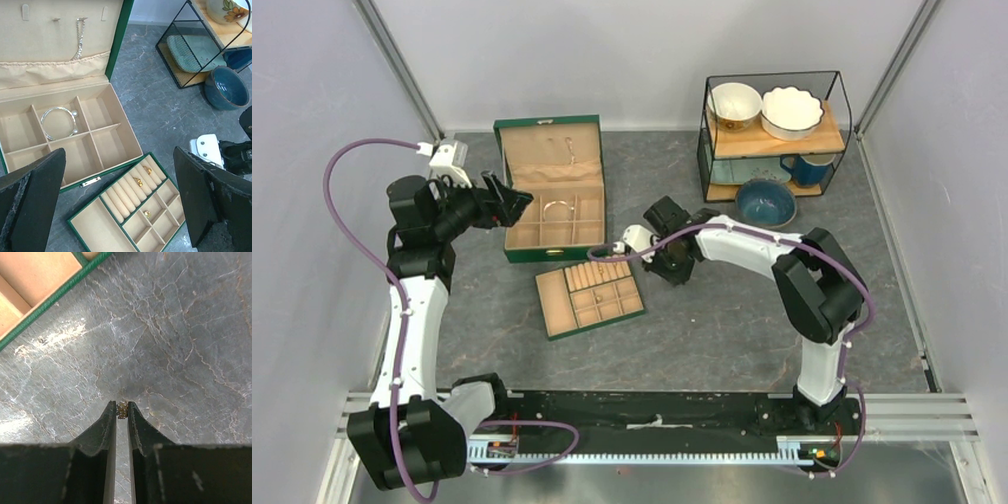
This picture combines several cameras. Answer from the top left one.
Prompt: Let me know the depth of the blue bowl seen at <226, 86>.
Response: It's 0.655 meters away.

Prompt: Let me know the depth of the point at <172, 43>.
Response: It's 0.594 meters away.

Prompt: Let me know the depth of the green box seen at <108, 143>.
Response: It's 0.433 meters away.

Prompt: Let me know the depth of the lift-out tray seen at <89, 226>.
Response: It's 0.356 meters away.

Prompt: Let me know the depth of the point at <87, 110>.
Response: It's 0.445 meters away.

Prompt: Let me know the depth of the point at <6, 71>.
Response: It's 0.307 meters away.

